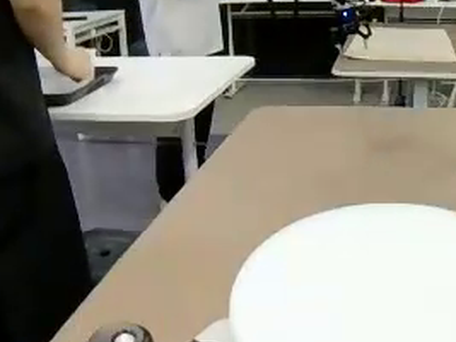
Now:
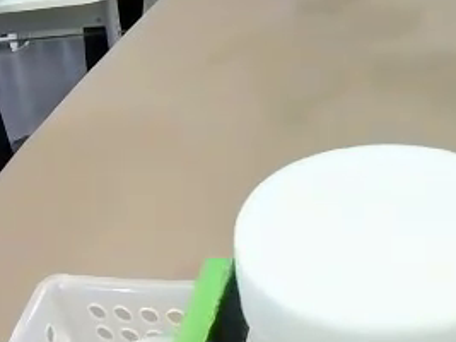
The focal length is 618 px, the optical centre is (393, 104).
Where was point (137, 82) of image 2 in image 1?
[220, 210]
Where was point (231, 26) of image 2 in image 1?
[303, 160]
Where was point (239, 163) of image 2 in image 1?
hidden
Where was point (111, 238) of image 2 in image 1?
out of view
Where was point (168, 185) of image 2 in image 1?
hidden
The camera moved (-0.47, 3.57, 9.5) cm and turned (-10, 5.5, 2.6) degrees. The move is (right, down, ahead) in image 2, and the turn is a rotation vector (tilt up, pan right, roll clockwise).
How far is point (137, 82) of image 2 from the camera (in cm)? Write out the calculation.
Same point in image 1: (220, 210)
Lens distortion: too large to triangulate
Depth by eye ≈ 59.8 cm
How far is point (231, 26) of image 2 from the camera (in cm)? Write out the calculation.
Same point in image 1: (303, 160)
Lens distortion: too large to triangulate
Depth by eye ≈ 77.0 cm
